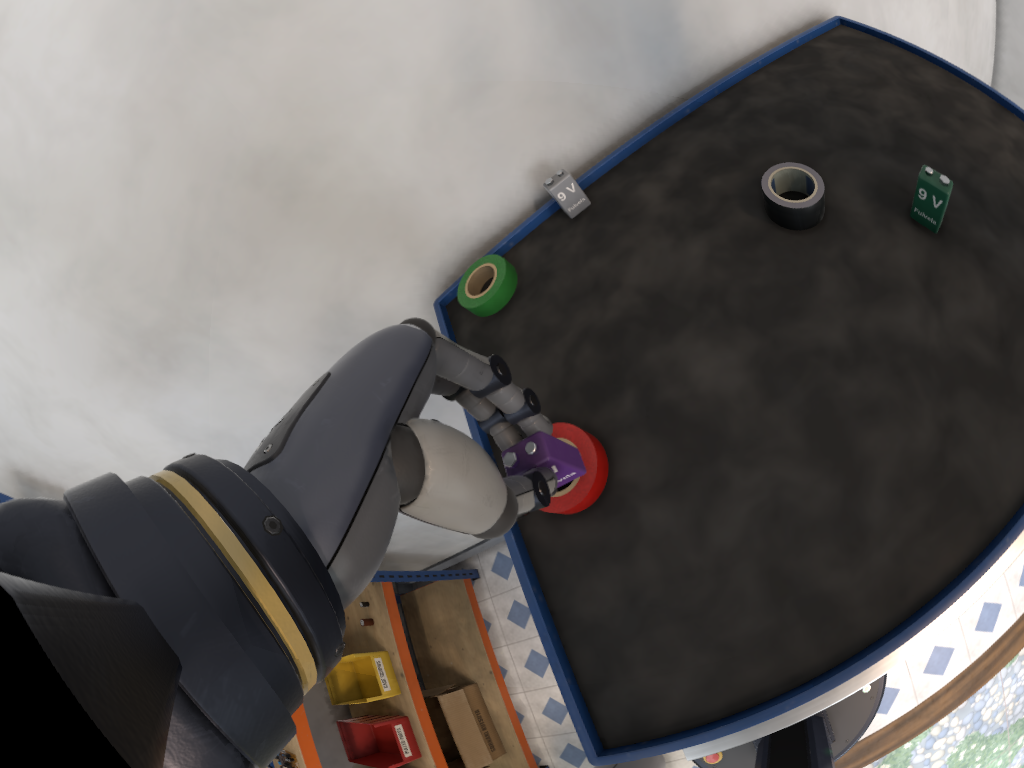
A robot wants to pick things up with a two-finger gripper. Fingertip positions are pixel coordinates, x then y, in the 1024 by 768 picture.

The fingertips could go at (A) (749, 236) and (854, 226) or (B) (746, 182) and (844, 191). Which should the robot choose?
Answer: B

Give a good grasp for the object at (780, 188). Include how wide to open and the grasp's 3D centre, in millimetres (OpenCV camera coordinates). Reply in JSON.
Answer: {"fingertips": [[751, 201], [837, 205]], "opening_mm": 71, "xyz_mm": [212, -136, 213]}

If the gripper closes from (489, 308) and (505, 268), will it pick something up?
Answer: No

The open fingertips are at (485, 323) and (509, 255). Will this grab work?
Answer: Yes

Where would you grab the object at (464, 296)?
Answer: [[465, 320], [516, 256]]

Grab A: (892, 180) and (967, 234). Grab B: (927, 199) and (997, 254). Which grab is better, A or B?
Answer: A

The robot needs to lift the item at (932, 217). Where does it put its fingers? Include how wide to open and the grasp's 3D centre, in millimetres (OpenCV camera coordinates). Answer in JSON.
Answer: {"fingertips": [[893, 182], [965, 233]], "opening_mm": 67, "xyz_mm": [290, -124, 132]}

